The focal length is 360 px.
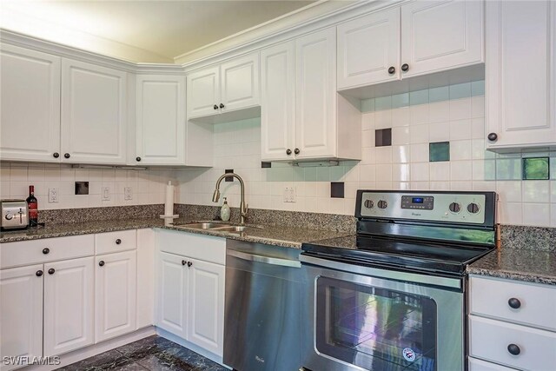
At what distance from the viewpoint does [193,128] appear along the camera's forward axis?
9.91 ft

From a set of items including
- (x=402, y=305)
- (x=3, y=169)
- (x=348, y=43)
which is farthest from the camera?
(x=3, y=169)

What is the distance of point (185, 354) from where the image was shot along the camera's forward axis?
96.0 inches

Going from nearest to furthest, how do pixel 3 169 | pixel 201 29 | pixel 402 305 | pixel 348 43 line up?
pixel 402 305
pixel 348 43
pixel 3 169
pixel 201 29

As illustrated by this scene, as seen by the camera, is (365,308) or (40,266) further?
(40,266)

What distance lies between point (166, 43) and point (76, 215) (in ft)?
5.51

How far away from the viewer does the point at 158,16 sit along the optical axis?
106 inches

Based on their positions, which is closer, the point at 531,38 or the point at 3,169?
the point at 531,38

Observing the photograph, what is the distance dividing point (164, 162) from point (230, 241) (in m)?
1.16

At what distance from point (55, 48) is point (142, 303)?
1930 millimetres

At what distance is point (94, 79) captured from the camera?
2699 millimetres

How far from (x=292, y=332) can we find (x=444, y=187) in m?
1.12

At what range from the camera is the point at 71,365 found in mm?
2305

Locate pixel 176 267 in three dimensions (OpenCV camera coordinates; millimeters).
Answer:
(-725, 585, 2545)

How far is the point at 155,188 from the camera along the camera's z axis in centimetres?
338

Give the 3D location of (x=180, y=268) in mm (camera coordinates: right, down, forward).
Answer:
(-692, 585, 2518)

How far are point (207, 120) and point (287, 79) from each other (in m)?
0.99

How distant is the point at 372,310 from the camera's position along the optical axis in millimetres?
1553

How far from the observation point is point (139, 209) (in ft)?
10.7

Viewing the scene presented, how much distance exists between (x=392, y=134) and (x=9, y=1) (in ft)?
9.03

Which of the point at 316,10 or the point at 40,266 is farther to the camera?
the point at 316,10

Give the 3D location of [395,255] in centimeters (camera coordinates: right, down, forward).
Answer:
(49, 29, 148)

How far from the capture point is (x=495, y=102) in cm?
154
